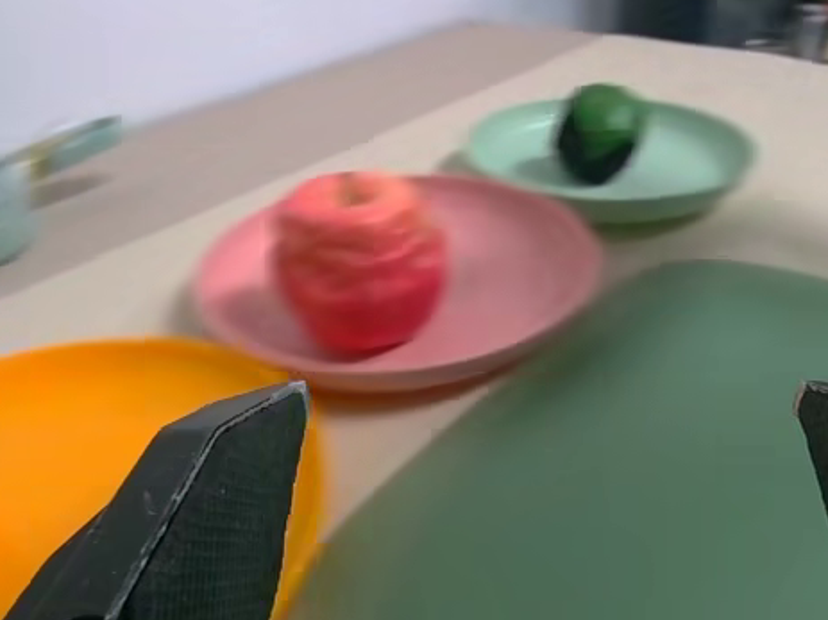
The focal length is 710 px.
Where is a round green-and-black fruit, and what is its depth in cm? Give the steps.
Pixel: (598, 129)
Endpoints: (579, 181), (616, 86)
Size in pixels = sqrt((616 - 579)^2 + (181 - 86)^2) = 102 px
Real size: about 6.3 cm
Distance from the camera = focal length * real size / size in pixels = 710 * 6.3 / 102 = 43.9 cm
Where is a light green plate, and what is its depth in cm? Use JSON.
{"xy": [696, 165], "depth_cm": 48.4}
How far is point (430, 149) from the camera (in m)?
0.527
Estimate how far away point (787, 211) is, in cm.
43.2
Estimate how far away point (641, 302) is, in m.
0.344
